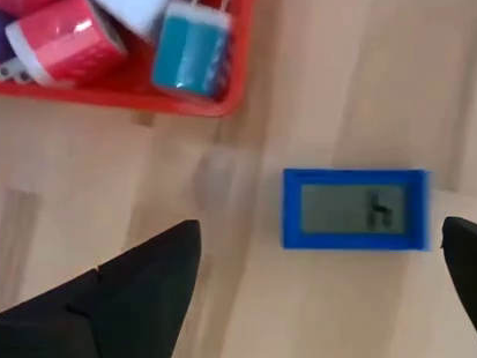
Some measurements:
i wonder if the grey display at (355, 208) is wider than 4cm
Options: Yes | No
No
What is the longest dimension of the grey display at (355, 208)?
Options: 4.5cm | 9.8cm
4.5cm
From this vantage point, how far off is the grey display at (355, 208)?
Options: 1.6cm | 7.6cm | 16.7cm | 3.5cm
16.7cm
